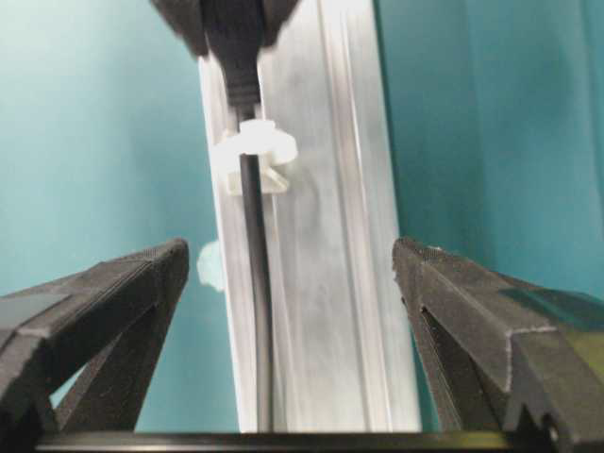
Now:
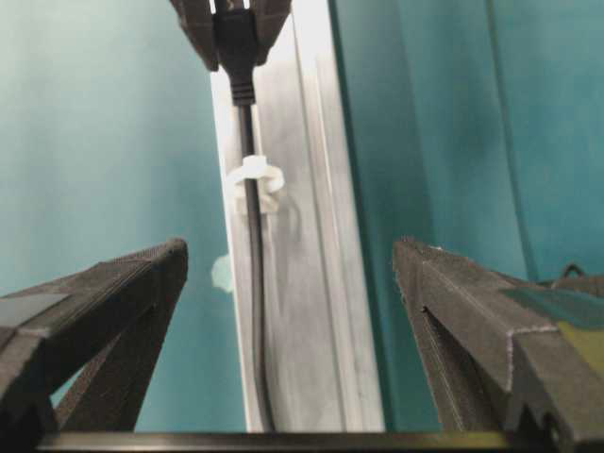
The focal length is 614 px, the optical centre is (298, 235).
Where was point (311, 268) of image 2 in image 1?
[332, 267]
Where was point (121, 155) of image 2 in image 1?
[73, 104]
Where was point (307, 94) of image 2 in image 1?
[328, 23]
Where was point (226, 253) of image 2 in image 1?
[216, 239]
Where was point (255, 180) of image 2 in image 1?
[255, 156]
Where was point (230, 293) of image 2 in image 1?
[222, 292]
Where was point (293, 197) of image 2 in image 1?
[308, 170]
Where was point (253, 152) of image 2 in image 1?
[253, 113]
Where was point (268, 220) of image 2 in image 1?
[273, 201]
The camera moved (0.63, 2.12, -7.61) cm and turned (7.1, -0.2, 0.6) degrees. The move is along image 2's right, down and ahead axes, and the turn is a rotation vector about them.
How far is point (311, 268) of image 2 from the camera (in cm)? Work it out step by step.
Match in image 1: (332, 267)
Lens distortion: small
Without the rotation = (332, 267) rotated by (-7.1, 0.2, -0.6) degrees = (335, 344)
Parallax in y = 344 - 268 = 76 px
Pixels from centre = 344 - 235 = 109 px
Depth = (focal length * move down - pixels from centre * move ahead) / parallax = (614 * 2.12 - 109 * (-7.61)) / 76 = (1301.68 - (-829.49)) / 76 = 2131.17 / 76 = 28.0 cm
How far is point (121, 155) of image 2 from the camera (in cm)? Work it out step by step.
Match in image 1: (73, 104)
Lens distortion: small
Without the rotation = (73, 104) rotated by (-7.1, 0.2, -0.6) degrees = (79, 184)
Parallax in x = 79 - 121 = -42 px
Pixels from centre = 79 - 298 = -219 px
Depth = (focal length * move right - pixels from centre * move ahead) / parallax = (614 * 0.63 - (-219) * (-7.61)) / (-42) = (386.82 - 1666.59) / (-42) = -1279.77 / (-42) = 30.5 cm
